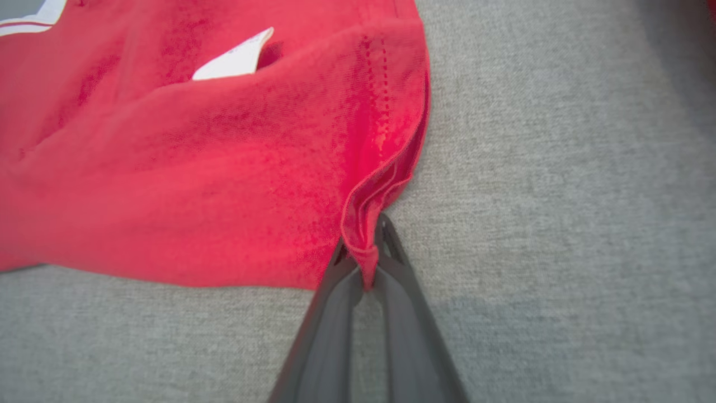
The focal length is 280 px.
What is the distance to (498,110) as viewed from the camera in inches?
4.01

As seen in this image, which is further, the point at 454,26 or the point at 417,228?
the point at 454,26

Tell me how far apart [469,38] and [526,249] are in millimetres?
89

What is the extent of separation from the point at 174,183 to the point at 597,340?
0.480 feet

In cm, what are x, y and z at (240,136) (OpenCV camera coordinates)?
(-4.2, -2.3, 10.0)

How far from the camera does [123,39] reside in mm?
142

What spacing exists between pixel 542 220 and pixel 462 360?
50 mm

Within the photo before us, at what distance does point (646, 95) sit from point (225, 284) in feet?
0.54

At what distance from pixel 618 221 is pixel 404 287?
0.07 meters

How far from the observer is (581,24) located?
10.7 centimetres

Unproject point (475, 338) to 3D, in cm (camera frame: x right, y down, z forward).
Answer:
(3.6, 4.2, 8.2)

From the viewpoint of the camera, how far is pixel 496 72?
0.352 ft

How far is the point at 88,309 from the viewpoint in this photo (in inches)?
4.49

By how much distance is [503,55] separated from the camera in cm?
10.9

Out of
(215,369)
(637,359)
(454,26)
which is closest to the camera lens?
(637,359)

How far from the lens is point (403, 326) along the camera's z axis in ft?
0.20

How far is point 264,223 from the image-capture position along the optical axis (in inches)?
3.79

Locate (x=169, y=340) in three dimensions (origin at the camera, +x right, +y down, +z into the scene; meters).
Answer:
(-0.071, 0.053, 0.102)

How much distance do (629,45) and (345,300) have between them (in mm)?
139

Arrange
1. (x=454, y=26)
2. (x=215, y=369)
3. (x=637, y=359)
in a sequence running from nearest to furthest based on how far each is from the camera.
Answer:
(x=637, y=359), (x=215, y=369), (x=454, y=26)

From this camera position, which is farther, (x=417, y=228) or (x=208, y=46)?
(x=208, y=46)

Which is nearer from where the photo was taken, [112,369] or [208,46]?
[112,369]

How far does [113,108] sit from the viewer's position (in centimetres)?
12.7
